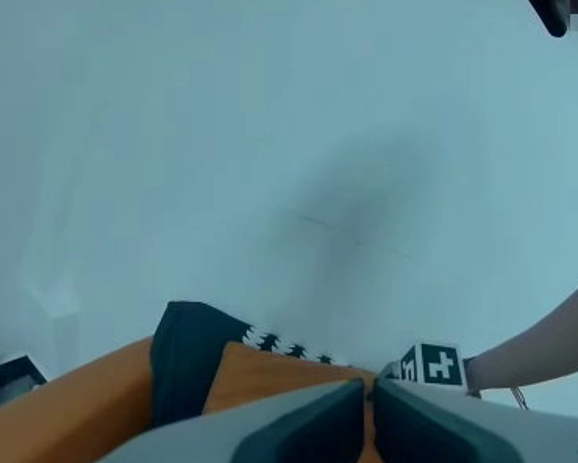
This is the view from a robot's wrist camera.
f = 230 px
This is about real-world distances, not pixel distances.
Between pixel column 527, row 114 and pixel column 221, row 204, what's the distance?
890 millimetres
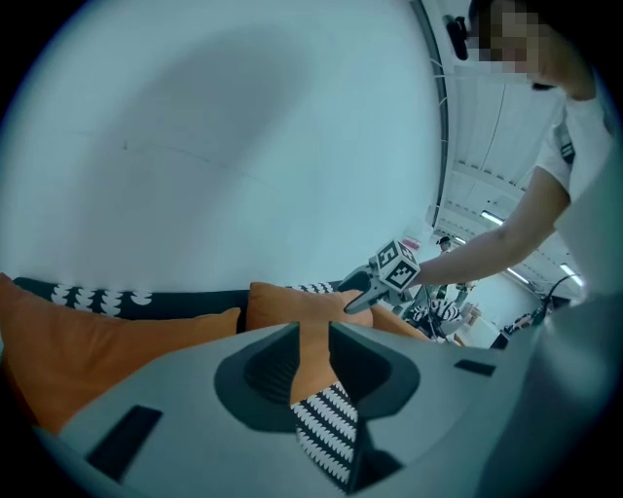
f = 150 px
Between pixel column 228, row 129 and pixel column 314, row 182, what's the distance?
266 millimetres
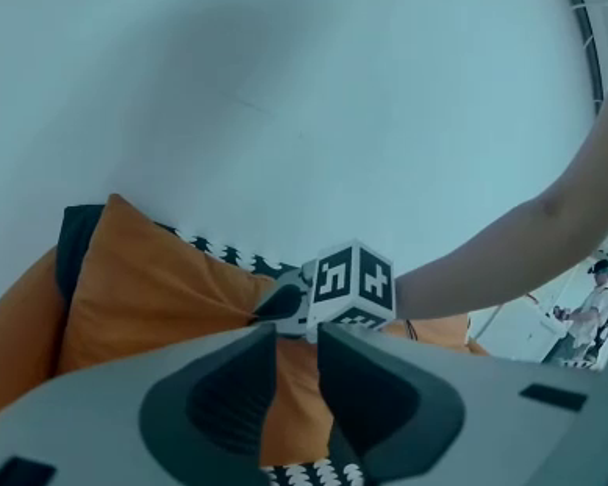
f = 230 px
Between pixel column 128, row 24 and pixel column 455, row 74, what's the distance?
809 millimetres
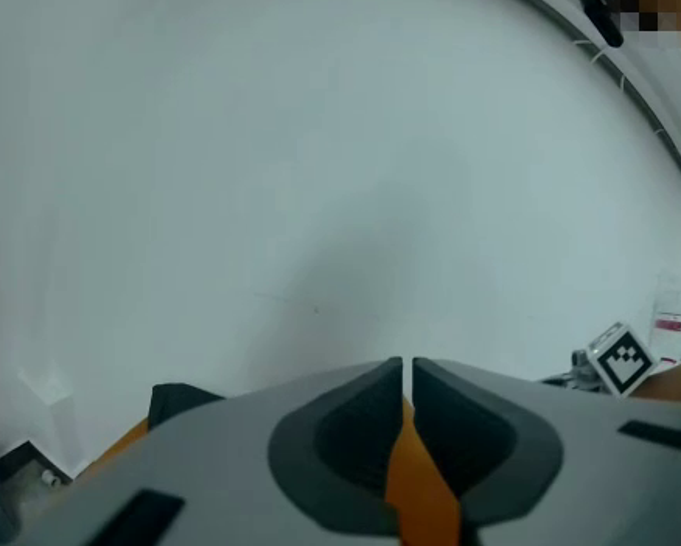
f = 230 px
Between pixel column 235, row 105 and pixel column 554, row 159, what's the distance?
1105 millimetres
